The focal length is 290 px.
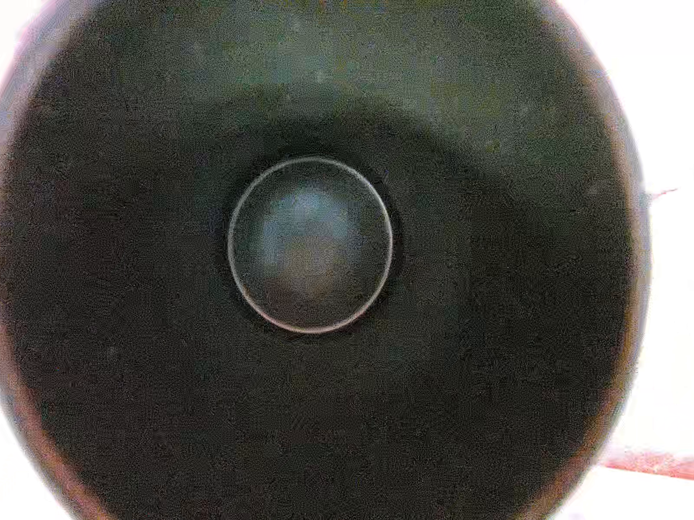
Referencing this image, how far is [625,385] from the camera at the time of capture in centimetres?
5.9

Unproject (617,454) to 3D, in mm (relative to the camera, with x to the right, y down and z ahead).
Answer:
(168, 114, 204)

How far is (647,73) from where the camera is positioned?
18.1cm

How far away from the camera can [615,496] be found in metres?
0.207

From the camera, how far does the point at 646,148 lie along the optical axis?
18.6cm

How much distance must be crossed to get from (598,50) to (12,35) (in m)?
0.300

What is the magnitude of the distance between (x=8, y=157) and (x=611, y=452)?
0.990 ft

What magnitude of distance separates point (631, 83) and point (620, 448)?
20.4cm

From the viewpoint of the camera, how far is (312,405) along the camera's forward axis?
0.312ft

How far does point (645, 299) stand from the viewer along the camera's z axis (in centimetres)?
6.0

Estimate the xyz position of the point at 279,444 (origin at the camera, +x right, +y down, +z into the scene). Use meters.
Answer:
(-0.019, 0.047, 0.078)

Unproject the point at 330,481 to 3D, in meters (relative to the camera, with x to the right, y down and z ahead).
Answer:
(-0.004, 0.046, 0.066)

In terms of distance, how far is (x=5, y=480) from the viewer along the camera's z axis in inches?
5.58

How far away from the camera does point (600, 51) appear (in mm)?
175

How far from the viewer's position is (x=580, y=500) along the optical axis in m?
0.202
